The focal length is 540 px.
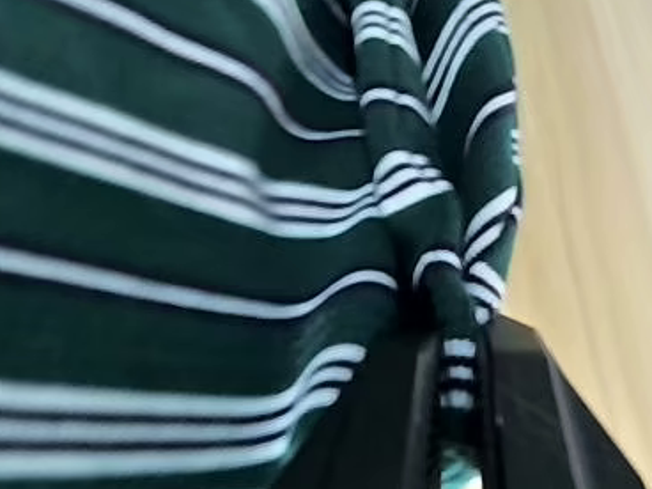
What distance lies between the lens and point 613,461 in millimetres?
57

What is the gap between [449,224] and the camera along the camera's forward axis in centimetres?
9.6

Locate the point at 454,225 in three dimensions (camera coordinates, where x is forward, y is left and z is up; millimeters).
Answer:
(97, -24, 3)

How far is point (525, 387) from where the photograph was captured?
65mm

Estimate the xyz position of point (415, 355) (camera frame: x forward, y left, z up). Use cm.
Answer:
(7.2, -1.2, -1.5)

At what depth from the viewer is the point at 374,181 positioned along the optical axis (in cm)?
10.6

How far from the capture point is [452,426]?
0.075 meters

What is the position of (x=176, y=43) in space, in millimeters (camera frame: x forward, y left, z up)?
(107, 27, 36)

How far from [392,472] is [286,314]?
48mm

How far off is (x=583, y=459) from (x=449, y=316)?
3.3 cm

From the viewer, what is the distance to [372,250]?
10.2 cm

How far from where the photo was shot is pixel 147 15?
0.350 feet

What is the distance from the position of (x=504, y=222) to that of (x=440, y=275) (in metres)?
0.019

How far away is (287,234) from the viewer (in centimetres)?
10.5

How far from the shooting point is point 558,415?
61 millimetres
